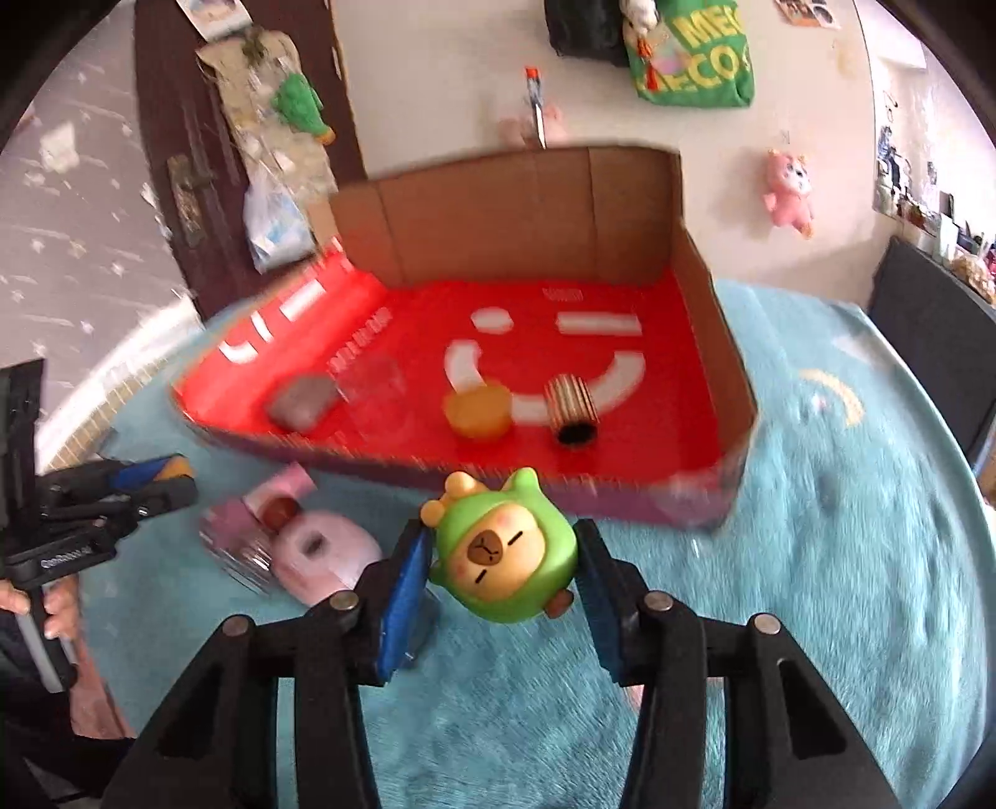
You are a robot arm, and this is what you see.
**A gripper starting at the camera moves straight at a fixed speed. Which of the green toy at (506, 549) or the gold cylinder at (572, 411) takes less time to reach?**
the green toy

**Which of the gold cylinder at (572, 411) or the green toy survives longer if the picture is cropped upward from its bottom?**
the gold cylinder

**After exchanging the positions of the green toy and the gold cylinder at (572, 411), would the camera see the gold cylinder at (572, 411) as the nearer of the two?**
yes

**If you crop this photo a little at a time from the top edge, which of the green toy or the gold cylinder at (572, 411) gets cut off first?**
the gold cylinder

